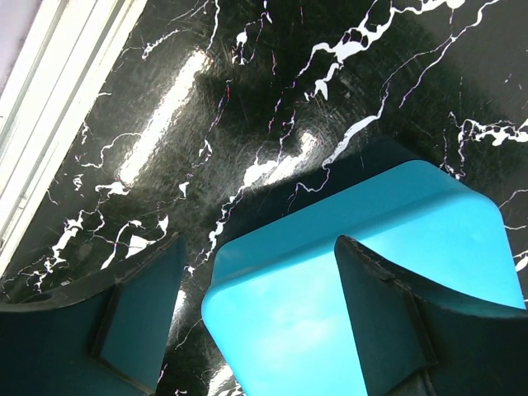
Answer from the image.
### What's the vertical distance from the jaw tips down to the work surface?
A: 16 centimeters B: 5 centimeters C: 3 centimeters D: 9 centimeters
D

